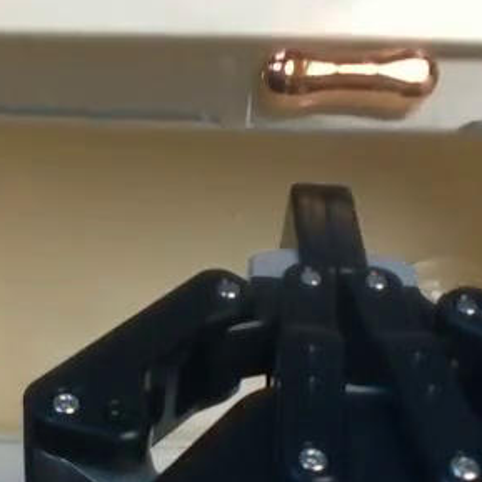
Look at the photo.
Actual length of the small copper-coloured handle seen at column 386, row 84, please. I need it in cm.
around 4 centimeters
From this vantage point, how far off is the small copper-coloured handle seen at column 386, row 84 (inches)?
around 10 inches
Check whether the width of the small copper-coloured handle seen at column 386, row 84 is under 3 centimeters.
yes
